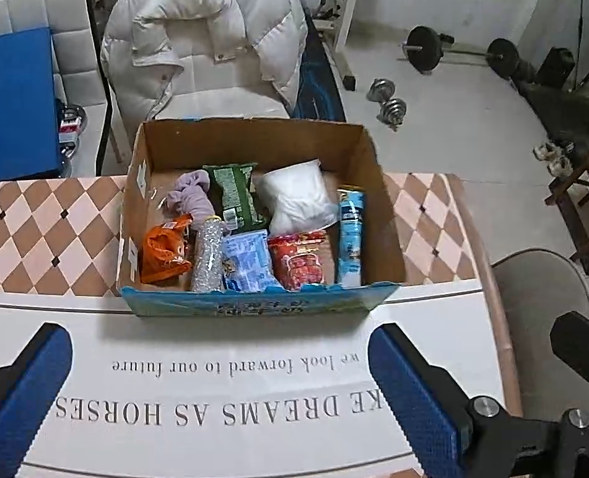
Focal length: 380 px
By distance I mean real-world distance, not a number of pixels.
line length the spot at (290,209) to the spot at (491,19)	2.62 metres
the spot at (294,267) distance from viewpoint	0.48 metres
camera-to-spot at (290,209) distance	0.51 metres
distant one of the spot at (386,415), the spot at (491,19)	the spot at (491,19)
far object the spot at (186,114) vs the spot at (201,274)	the spot at (186,114)
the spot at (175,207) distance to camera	0.51 metres
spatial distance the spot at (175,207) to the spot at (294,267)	0.18 metres
